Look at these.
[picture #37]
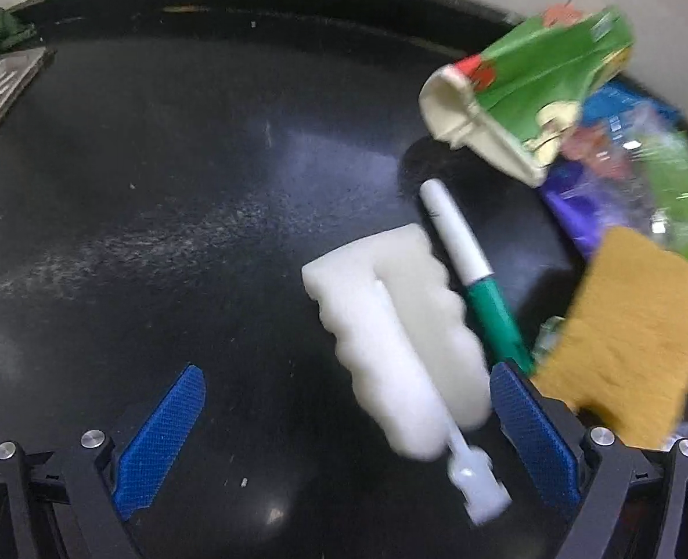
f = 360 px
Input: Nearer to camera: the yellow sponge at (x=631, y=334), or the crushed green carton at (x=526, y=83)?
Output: The yellow sponge
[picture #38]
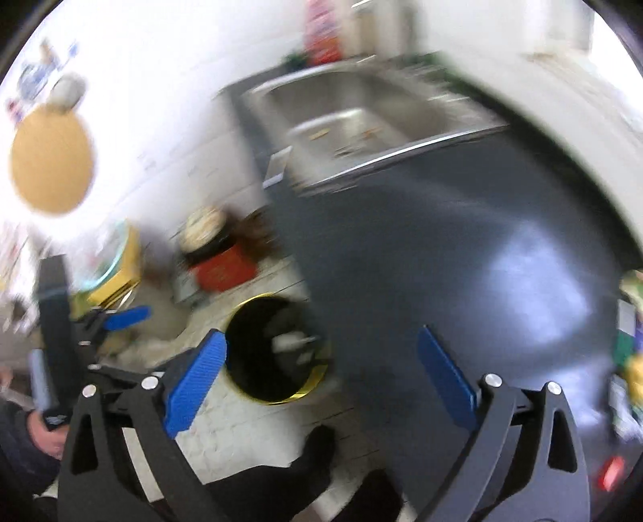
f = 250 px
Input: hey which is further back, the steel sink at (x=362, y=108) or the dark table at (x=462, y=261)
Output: The steel sink
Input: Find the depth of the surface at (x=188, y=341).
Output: Roughly 1036 millimeters
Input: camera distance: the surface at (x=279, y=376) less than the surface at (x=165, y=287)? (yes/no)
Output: Yes
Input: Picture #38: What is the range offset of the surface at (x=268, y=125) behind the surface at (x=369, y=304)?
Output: Roughly 176 millimeters
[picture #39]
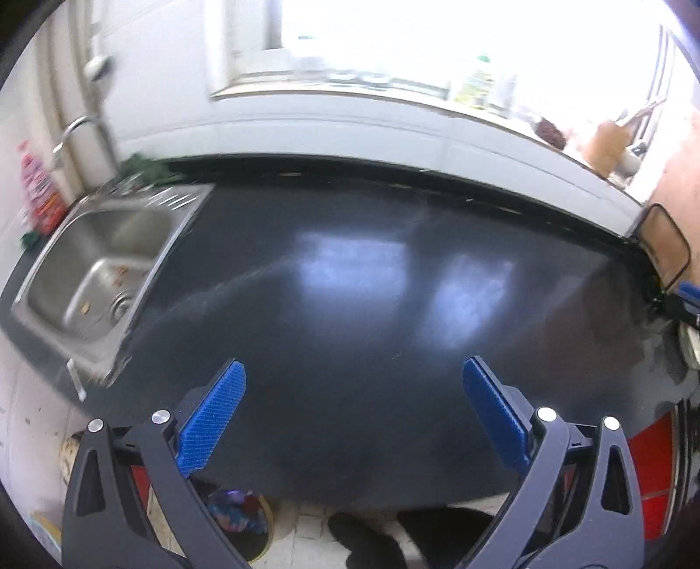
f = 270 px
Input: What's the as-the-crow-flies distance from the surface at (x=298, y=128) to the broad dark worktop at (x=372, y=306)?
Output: Roughly 348 millimeters
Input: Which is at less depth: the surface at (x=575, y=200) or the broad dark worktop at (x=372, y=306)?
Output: The broad dark worktop at (x=372, y=306)
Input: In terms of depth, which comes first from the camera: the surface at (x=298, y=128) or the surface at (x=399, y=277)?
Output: The surface at (x=399, y=277)
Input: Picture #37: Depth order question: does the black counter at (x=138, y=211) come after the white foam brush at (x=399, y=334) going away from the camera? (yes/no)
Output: Yes
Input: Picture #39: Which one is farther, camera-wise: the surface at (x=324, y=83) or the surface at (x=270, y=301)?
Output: The surface at (x=324, y=83)
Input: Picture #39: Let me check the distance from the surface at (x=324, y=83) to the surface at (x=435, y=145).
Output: Roughly 233 millimeters
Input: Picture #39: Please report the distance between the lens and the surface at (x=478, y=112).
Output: Roughly 387 millimeters
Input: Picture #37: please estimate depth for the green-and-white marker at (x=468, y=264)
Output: Roughly 148 millimeters
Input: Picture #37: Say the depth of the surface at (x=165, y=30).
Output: Roughly 204 millimeters
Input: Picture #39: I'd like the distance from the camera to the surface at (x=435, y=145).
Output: Roughly 432 millimeters
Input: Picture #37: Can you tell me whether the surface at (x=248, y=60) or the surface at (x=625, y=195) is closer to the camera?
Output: The surface at (x=625, y=195)
